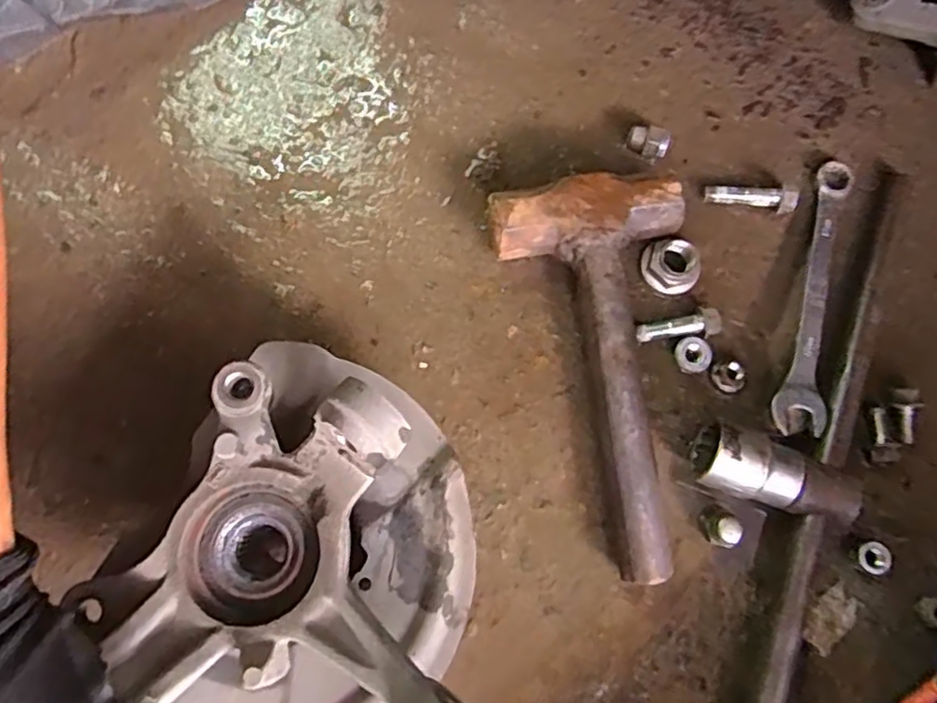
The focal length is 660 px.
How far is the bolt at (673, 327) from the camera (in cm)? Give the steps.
Edge pixels: (636, 339), (721, 316)
True size parallel to the image plane: about 6.0 cm
Apparent size = sqrt((721 - 636)^2 + (339 - 316)^2) = 88 px
Depth = focal length * true size / apparent size = 660 * 6.0 / 88 = 45.0 cm
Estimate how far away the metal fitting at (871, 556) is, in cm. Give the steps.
Edge pixels: (855, 558), (893, 558)
True size parallel to the image plane: about 2.4 cm
Apparent size = 893 - 855 = 38 px
Depth = focal length * true size / apparent size = 660 * 2.4 / 38 = 41.7 cm
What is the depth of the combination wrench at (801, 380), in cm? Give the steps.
Edge pixels: (827, 161), (797, 433)
True size parallel to the image plane: about 18.6 cm
Apparent size = sqrt((827 - 797)^2 + (433 - 161)^2) = 274 px
Depth = focal length * true size / apparent size = 660 * 18.6 / 274 = 44.8 cm
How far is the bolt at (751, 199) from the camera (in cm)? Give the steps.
Edge pixels: (703, 198), (798, 202)
True size parallel to the image plane: about 6.8 cm
Apparent size = sqrt((798 - 703)^2 + (202 - 198)^2) = 95 px
Depth = focal length * true size / apparent size = 660 * 6.8 / 95 = 47.2 cm
